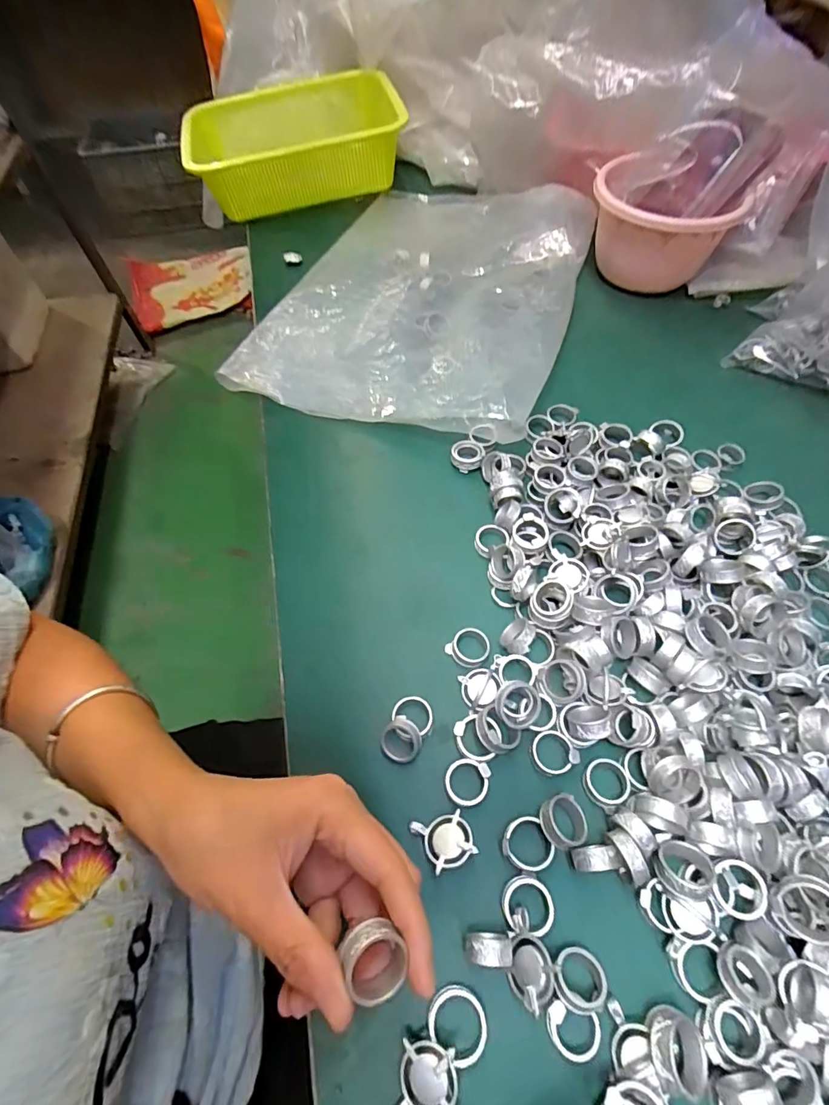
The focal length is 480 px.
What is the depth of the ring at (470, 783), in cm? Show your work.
Edge pixels: (467, 757), (467, 808)
True span ≈ 2.9 cm
Apparent span = 808 − 757 = 51 px
Distance = focal length × true span / apparent span = 480 × 2.9 / 51 = 27.3 cm
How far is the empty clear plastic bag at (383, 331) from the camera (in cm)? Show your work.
Edge pixels: (218, 369), (553, 369)
True span ≈ 34.1 cm
Apparent span = 553 − 218 = 335 px
Distance = focal length × true span / apparent span = 480 × 34.1 / 335 = 48.9 cm
